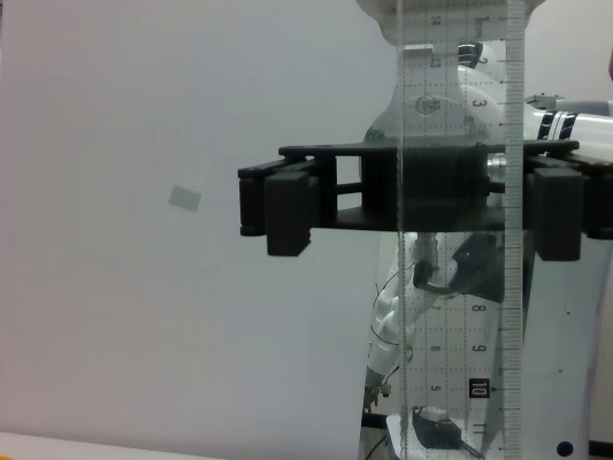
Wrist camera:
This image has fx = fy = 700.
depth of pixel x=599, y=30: 229cm
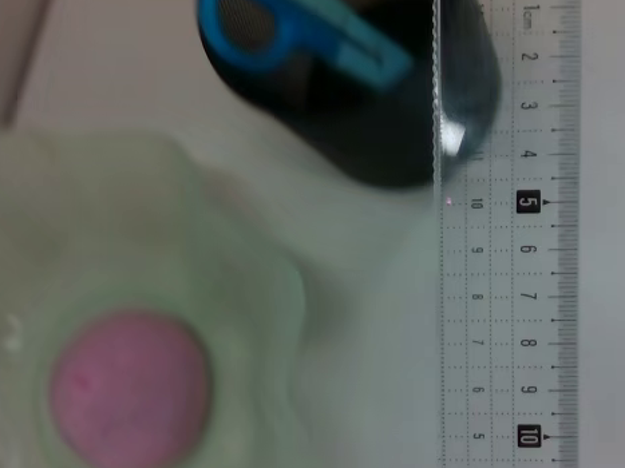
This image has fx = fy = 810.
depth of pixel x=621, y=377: 29cm
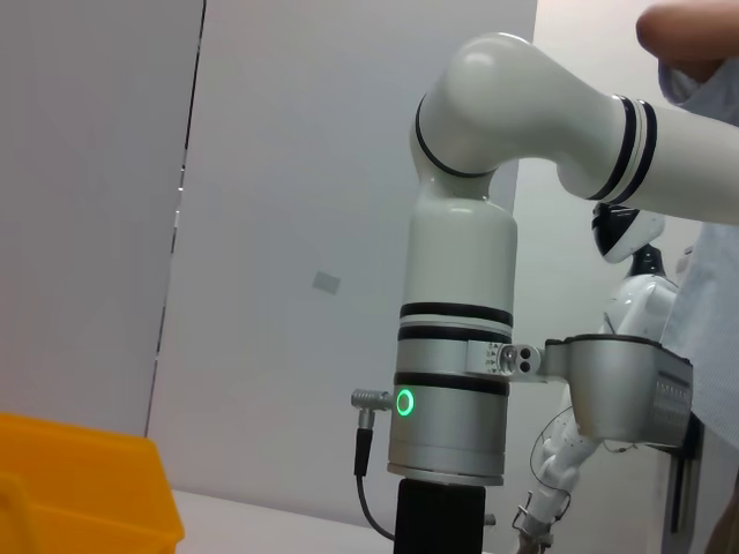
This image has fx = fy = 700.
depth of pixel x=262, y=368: 83cm
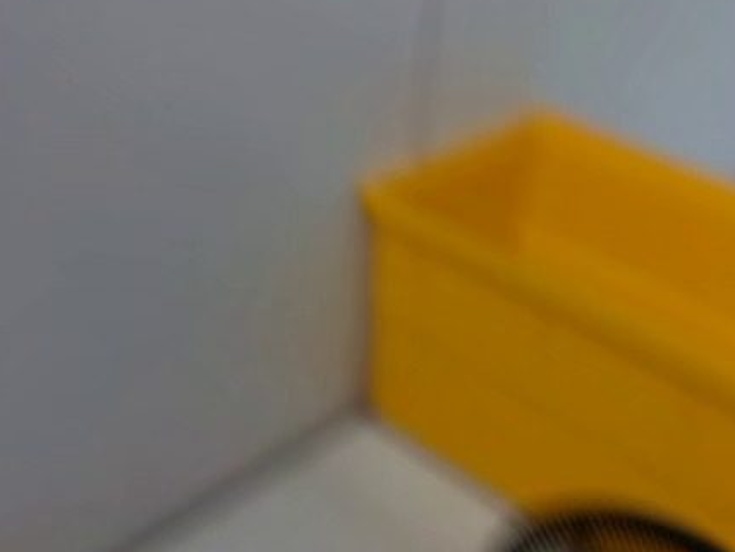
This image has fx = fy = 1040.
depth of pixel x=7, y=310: 34cm
